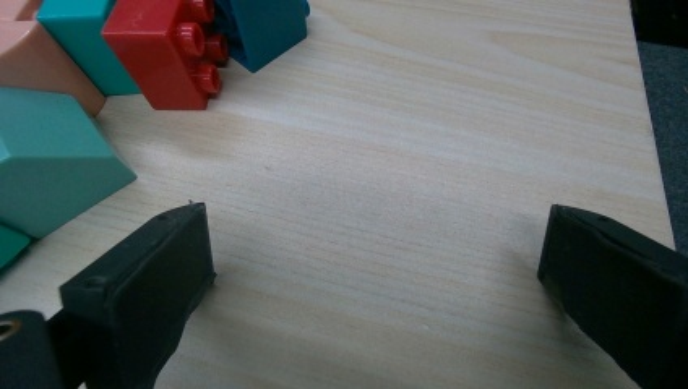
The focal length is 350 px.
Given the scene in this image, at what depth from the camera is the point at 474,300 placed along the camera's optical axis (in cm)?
9.5

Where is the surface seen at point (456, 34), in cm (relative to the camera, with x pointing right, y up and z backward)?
(4.6, 6.5, -14.4)

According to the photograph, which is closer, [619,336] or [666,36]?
[619,336]

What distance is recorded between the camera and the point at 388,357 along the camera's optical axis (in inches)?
3.48

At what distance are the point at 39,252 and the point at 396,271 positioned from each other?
0.338 ft

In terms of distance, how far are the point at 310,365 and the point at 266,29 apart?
11.0cm

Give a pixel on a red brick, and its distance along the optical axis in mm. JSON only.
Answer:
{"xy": [166, 52], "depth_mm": 103}

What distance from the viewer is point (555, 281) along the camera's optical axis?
82 millimetres

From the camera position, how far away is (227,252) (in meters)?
0.101

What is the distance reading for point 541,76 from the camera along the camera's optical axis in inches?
5.22

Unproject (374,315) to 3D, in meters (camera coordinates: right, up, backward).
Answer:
(0.008, -0.032, -0.093)

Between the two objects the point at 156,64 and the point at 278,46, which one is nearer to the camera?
the point at 156,64

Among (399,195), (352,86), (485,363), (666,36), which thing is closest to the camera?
(485,363)

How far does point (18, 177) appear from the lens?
0.086m

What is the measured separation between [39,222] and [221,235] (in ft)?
0.164

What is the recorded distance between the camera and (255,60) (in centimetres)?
13.1

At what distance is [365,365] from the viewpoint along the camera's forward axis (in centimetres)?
8.8

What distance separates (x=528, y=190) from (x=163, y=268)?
4.05 inches
